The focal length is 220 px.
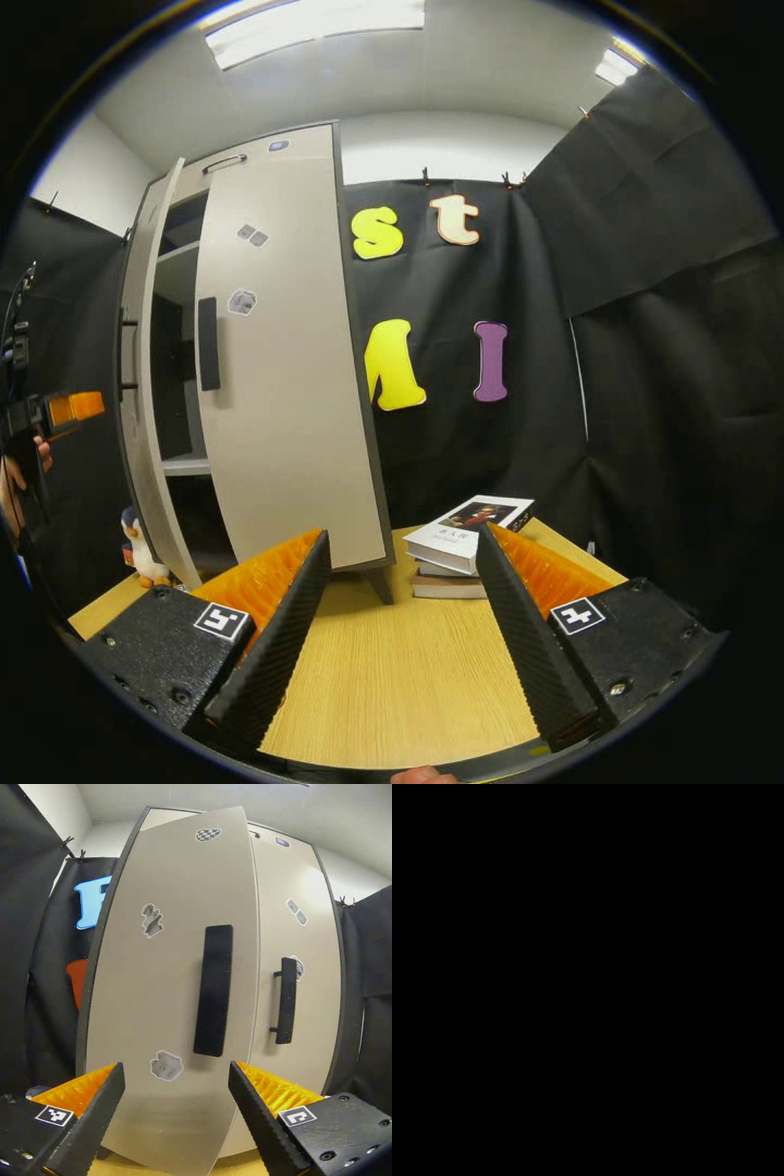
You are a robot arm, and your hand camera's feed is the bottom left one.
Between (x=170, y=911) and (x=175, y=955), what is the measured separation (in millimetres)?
83

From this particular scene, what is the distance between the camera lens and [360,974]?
1083 millimetres

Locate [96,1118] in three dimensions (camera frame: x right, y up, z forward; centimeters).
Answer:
(-4.8, -8.0, 7.9)

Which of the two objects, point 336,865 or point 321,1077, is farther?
point 336,865

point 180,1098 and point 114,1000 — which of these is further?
point 114,1000

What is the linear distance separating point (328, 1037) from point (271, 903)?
12.72 inches

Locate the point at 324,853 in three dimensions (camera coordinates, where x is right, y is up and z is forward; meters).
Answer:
(1.564, 1.664, 1.783)

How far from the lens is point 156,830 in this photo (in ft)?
1.240

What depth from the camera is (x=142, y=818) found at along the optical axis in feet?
1.348

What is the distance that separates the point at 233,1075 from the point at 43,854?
1205mm

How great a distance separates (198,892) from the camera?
0.303 metres

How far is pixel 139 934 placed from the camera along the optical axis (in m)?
0.326

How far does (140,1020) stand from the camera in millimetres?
296

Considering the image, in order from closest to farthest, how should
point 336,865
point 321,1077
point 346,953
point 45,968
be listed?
point 321,1077 < point 45,968 < point 346,953 < point 336,865

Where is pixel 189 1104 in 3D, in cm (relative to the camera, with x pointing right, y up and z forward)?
(-0.6, -19.3, 25.0)

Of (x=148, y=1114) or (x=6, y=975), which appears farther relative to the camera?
(x=6, y=975)

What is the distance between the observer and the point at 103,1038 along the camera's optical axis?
0.312 meters

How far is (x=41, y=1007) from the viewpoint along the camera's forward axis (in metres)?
0.856

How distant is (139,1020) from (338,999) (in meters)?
0.406

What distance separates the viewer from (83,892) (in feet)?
3.208

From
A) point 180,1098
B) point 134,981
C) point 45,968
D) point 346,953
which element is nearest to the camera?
point 180,1098

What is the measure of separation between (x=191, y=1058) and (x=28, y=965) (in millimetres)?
974

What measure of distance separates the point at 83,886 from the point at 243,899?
3.544 feet
